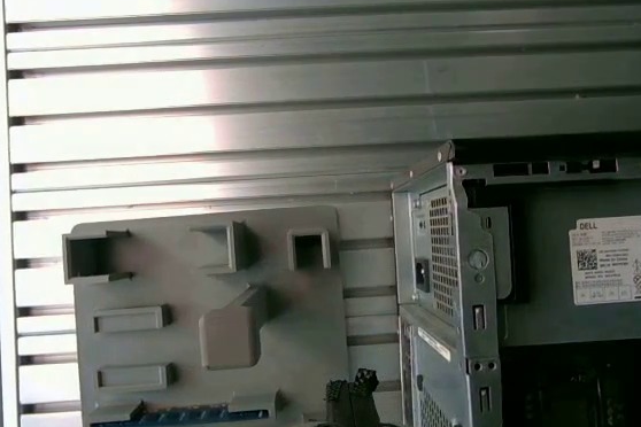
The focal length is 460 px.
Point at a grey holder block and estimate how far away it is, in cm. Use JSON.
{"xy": [228, 328], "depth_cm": 23.3}
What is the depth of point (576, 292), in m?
0.224
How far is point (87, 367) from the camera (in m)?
0.365
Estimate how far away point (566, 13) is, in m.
0.389
